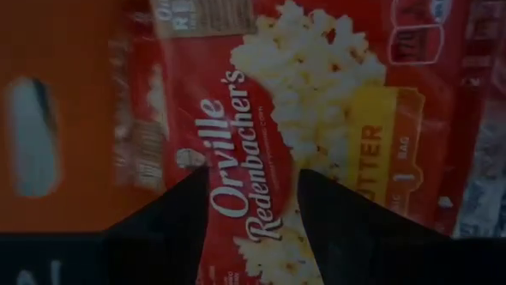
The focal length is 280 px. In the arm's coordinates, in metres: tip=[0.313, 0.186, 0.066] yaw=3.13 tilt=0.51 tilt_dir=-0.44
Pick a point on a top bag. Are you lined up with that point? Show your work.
Top bag: pixel (301, 105)
Spot straight below the gripper: (259, 181)
Error right in the image ≈ 0.016 m
Error up in the image ≈ 0.030 m
Image right, in the arm's axes = (cos(yaw), sin(yaw)) = (cos(3.13), sin(3.13)) = (-1.000, 0.012)
Image up, in the arm's axes = (-sin(yaw), cos(yaw)) = (-0.012, -1.000)
Move = error right × image right + error up × image up = 0.016 × (-1.000, 0.012) + 0.030 × (-0.012, -1.000) = (-0.016, -0.030) m
New position = tip + move = (0.313, 0.186) + (-0.016, -0.030) = (0.297, 0.156) m
Length of the move = √((-0.016)² + (-0.030)²) = 0.034 m
Lined up (within 0.02 m)? 0.034 ≥ 0.02, so no
